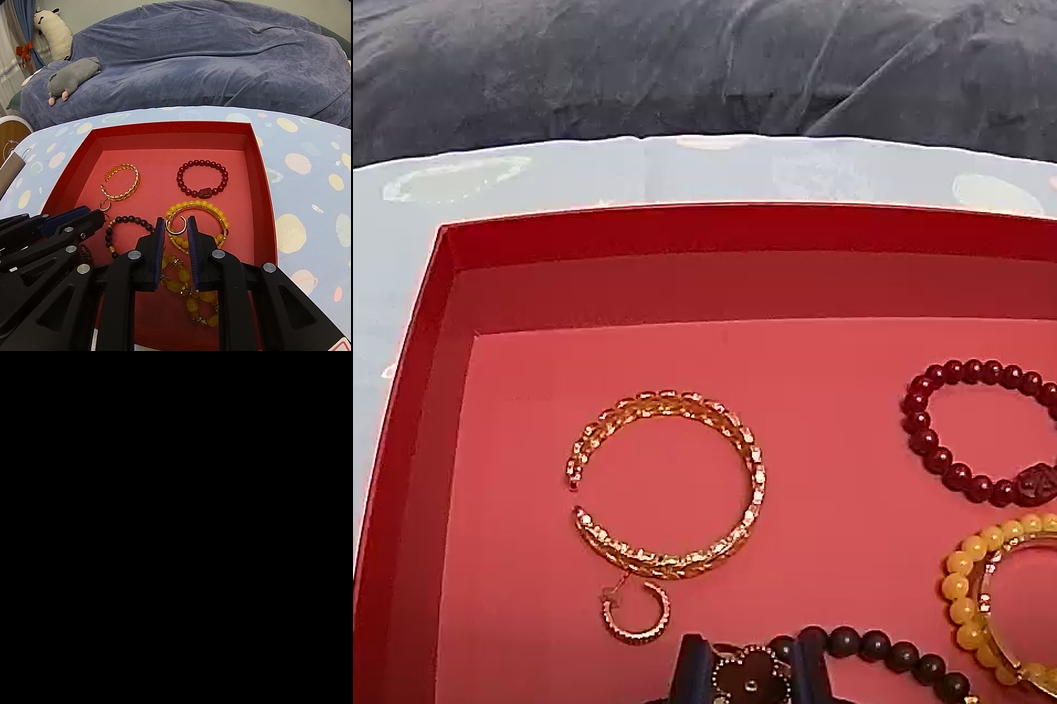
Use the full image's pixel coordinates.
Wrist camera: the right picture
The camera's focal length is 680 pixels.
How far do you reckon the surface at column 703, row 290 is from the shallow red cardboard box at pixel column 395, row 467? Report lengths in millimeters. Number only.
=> 119
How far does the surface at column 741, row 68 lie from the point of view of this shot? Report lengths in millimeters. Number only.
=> 697
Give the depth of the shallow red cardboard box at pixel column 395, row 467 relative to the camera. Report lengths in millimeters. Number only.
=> 149
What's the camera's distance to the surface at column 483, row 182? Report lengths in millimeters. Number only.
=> 310
